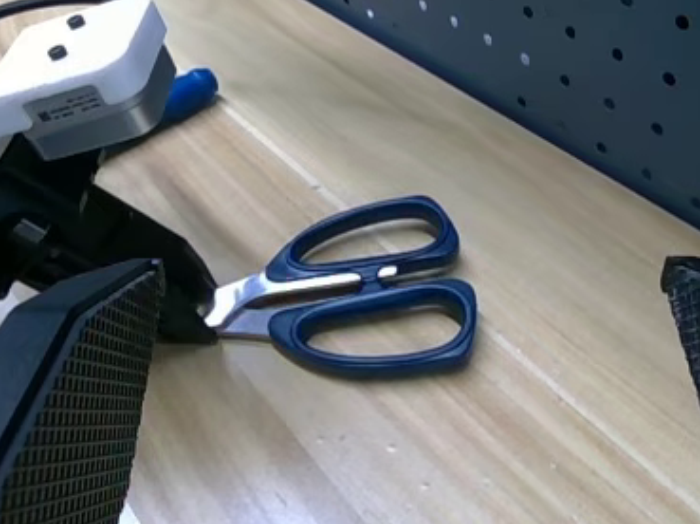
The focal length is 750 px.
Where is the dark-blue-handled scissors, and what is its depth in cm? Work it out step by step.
Pixel: (378, 287)
Edges: (210, 327), (450, 279)
Apparent span = √((450 - 210)² + (327 - 279)²) = 245 px
True span ≈ 9.6 cm
Depth = focal length × true span / apparent span = 750 × 9.6 / 245 = 29.4 cm
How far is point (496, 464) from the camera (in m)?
0.247
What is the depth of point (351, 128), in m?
0.386
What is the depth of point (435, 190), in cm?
34.4
